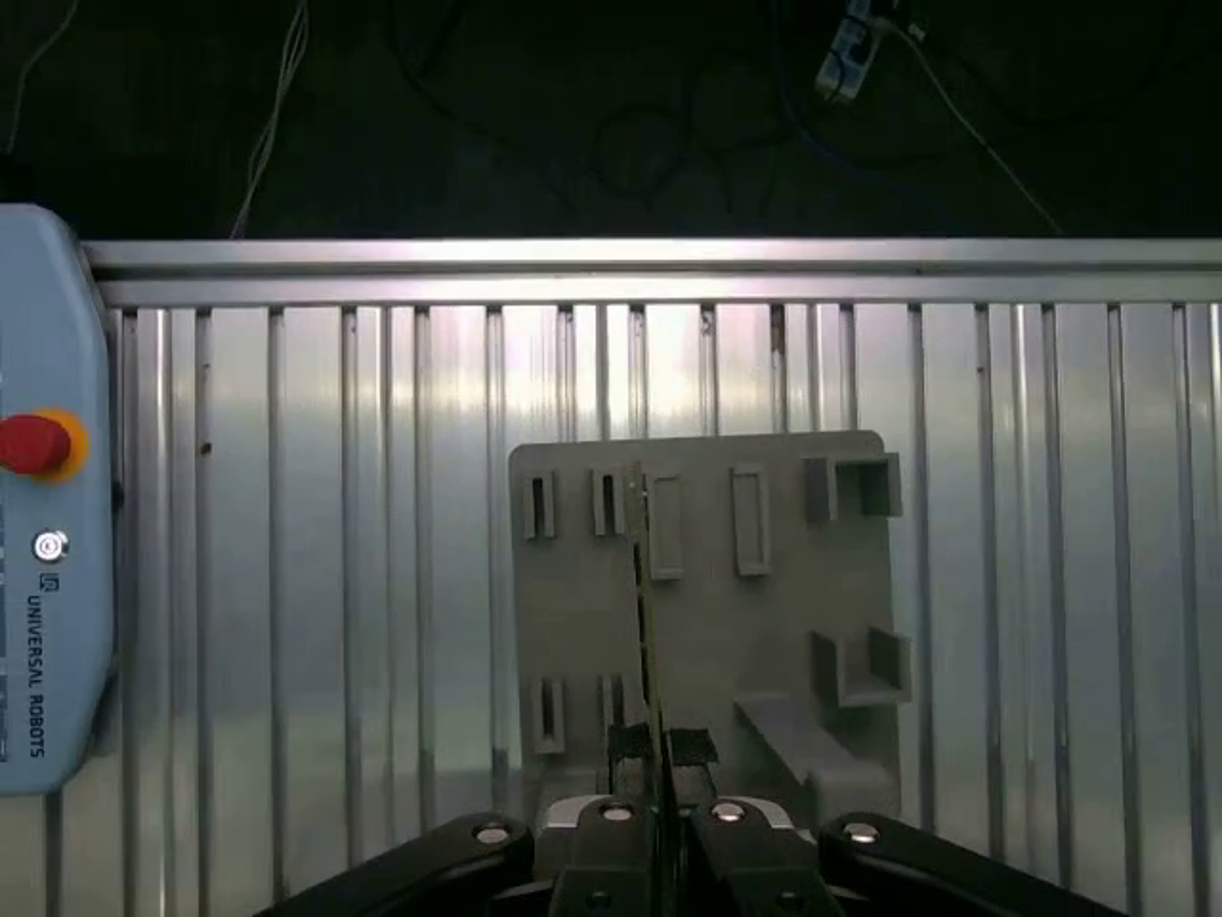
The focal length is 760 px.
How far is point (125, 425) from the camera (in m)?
0.41
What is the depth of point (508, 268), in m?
0.42
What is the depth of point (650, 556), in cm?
39.9
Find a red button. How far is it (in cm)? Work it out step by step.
Location: (35, 444)
Endpoints: (35, 415), (35, 474)
Apparent size = 474 - 415 = 59 px
Real size ≈ 2.8 cm
Depth = focal length × real size / apparent size = 760 × 2.8 / 59 = 36.1 cm
